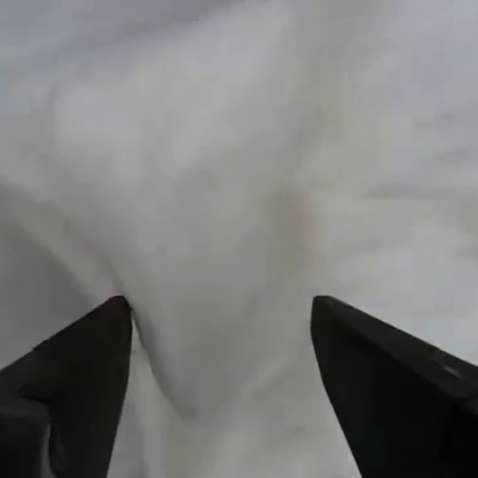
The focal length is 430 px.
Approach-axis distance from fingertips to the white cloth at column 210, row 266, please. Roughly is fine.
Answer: 5 cm
